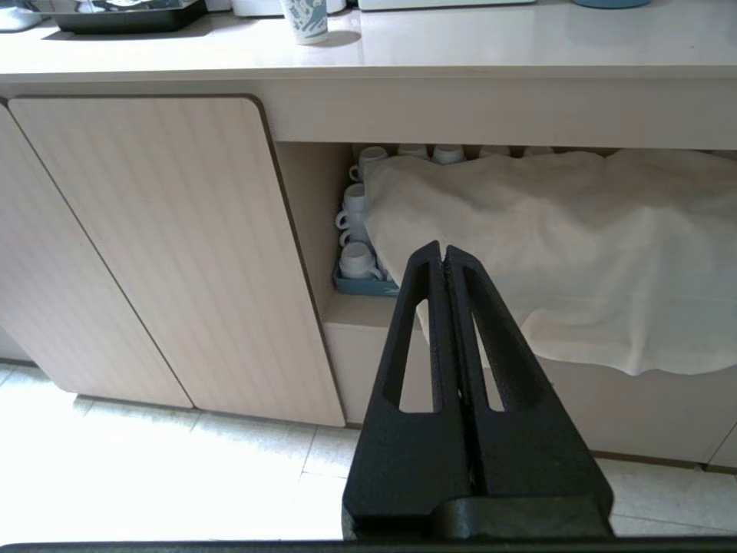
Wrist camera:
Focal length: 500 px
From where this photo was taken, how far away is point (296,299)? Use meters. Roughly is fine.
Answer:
0.94 m.
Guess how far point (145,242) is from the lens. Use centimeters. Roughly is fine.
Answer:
92 cm.
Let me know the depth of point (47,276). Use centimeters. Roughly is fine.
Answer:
That's 107 cm.
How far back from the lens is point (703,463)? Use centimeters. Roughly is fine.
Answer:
The camera is 103 cm from point (703,463).
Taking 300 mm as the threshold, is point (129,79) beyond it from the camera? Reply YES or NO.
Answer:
YES
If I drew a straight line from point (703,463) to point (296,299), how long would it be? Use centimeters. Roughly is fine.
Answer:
approx 94 cm
